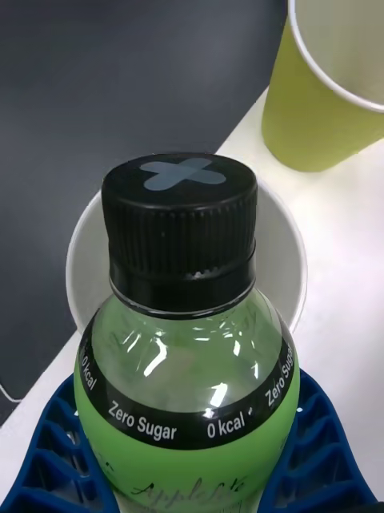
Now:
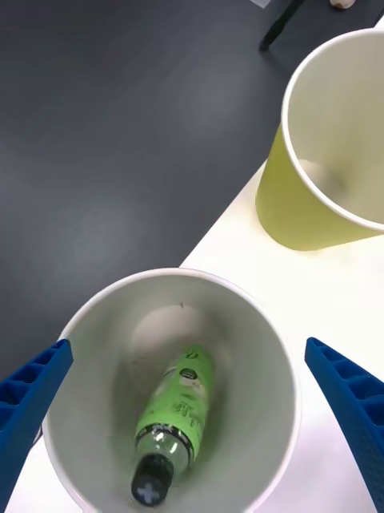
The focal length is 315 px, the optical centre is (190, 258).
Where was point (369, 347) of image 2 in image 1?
[371, 264]
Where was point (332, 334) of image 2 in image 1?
[335, 252]
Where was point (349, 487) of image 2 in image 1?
[348, 389]
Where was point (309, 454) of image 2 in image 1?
[312, 362]
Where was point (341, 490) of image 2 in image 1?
[341, 391]
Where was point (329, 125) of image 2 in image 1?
[335, 34]
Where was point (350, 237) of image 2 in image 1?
[354, 136]
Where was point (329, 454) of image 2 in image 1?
[331, 361]
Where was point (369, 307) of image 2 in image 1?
[372, 226]
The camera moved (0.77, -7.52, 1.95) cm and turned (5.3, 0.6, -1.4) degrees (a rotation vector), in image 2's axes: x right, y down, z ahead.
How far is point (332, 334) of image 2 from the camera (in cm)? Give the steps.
Same point in image 1: (335, 252)
Lens distortion: small
Corrected for the turn = (335, 252) rotated by (-5.3, -0.6, 1.4) degrees = (331, 285)
Parallax in y = 285 - 334 = -49 px
Pixels from centre = 285 - 258 = 27 px
Depth = (focal length * move down - pixels from centre * move ahead) / parallax = (315 * (-7.52) - 27 * 1.95) / (-49) = (-2368.8 - 52.65) / (-49) = -2421.45 / (-49) = 49.4 cm
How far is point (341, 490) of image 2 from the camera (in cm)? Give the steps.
Same point in image 1: (341, 391)
Lens distortion: small
Corrected for the turn = (341, 391) rotated by (-5.3, -0.6, 1.4) degrees = (340, 430)
Parallax in y = 430 - 490 = -60 px
Pixels from centre = 430 - 258 = 172 px
Depth = (focal length * move down - pixels from centre * move ahead) / parallax = (315 * (-7.52) - 172 * 1.95) / (-60) = (-2368.8 - 335.4) / (-60) = -2704.2 / (-60) = 45.1 cm
